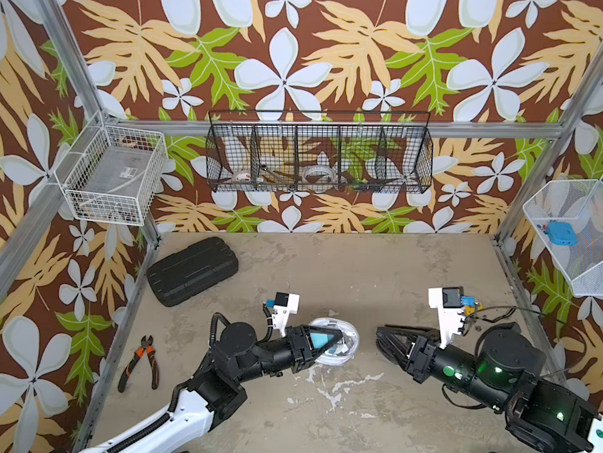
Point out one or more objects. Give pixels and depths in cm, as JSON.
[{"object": "blue object in basket", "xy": [563, 233], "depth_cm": 87.0}, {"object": "black hard plastic case", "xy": [171, 279], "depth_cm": 104.3}, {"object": "white wire basket", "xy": [109, 174], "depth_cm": 86.9}, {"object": "orange black pliers", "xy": [146, 342], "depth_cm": 97.4}, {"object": "aluminium frame post", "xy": [100, 110], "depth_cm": 90.5}, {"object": "black wire basket", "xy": [373, 152], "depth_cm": 99.2}]
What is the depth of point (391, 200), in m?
1.170
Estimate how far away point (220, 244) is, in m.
1.131
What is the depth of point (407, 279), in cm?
113.0
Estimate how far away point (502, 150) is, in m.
1.025
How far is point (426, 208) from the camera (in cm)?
119.4
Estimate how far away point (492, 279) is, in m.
1.145
